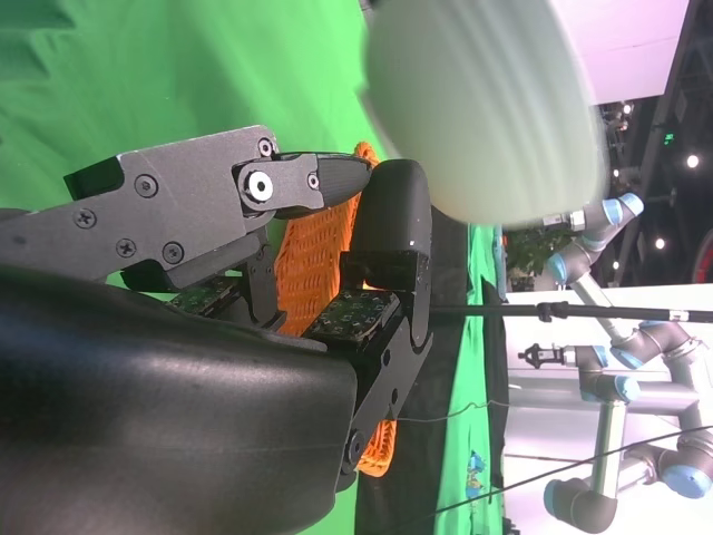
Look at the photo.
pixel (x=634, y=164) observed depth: 510.4 cm
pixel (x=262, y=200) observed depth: 11.6 cm
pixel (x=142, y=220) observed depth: 9.1 cm
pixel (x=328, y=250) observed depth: 35.5 cm
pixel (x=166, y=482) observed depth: 7.0 cm
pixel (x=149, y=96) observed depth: 28.3 cm
